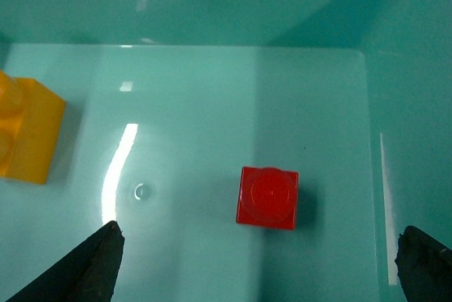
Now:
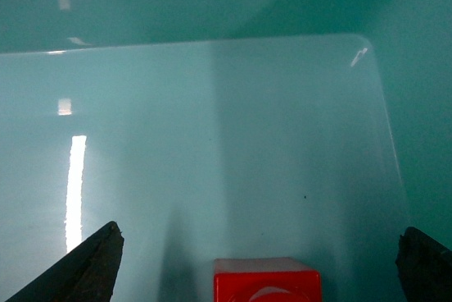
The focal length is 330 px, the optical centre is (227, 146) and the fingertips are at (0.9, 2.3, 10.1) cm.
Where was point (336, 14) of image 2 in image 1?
[340, 36]
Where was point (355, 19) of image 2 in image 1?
[353, 40]
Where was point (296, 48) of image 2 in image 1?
[313, 55]
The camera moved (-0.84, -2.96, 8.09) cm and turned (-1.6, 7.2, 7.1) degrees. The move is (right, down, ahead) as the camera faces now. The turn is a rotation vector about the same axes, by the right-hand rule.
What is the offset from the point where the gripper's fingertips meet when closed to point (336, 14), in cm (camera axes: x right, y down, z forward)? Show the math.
Match in image 1: (340, 36)
Lens distortion: small
Without the rotation = (340, 36) rotated by (1.6, -7.2, -7.1) degrees = (282, 19)
Shift in x = 282 − 336 = -54 px
Pixels from centre = 282 − 227 = 55 px
Depth = (focal length × move right − pixels from centre × move ahead) / shift = (330 × (-0.84) − 55 × 8.09) / (-54) = (-277.2 − 444.95) / (-54) = -722.15 / (-54) = 13.4 cm
Right of the camera = (x − centre x) × depth / focal length = (336 − 227) × 13.4 / 330 = 4.4 cm
Down from the camera = (y − centre y) × depth / focal length = (14 − 146) × 13.4 / 330 = -5.4 cm
Offset = (right, down, depth) − fingertips = (4.4, -5.4, 13.4) − (0.9, 2.3, 10.1) = (3.5, -7.7, 3.3) cm
Is that point where the fingertips would close? no
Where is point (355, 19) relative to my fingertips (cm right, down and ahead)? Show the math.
Match in image 1: (353, 40)
Lens distortion: small
Without the rotation = (353, 40) rotated by (1.6, -7.2, -7.1) degrees = (294, 22)
Shift in x = 294 − 355 = -61 px
Pixels from centre = 294 − 227 = 67 px
Depth = (focal length × move right − pixels from centre × move ahead) / shift = (330 × (-0.84) − 67 × 8.09) / (-61) = (-277.2 − 542.03) / (-61) = -819.23 / (-61) = 13.4 cm
Right of the camera = (x − centre x) × depth / focal length = (355 − 227) × 13.4 / 330 = 5.2 cm
Down from the camera = (y − centre y) × depth / focal length = (19 − 146) × 13.4 / 330 = -5.2 cm
Offset = (right, down, depth) − fingertips = (5.2, -5.2, 13.4) − (0.9, 2.3, 10.1) = (4.3, -7.5, 3.3) cm
Is that point where the fingertips would close? no
